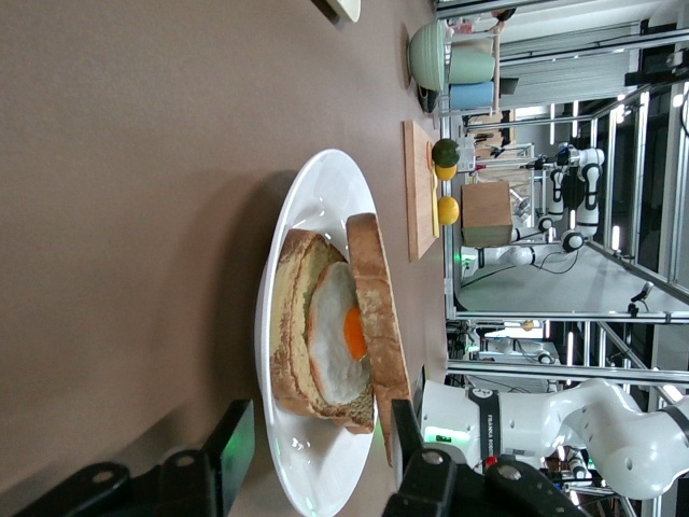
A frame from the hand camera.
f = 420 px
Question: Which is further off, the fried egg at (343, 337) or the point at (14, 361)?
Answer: fried egg at (343, 337)

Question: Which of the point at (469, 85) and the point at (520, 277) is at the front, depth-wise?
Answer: point at (469, 85)

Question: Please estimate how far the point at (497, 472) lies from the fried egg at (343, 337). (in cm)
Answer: 15.7

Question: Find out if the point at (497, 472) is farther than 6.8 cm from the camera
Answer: Yep

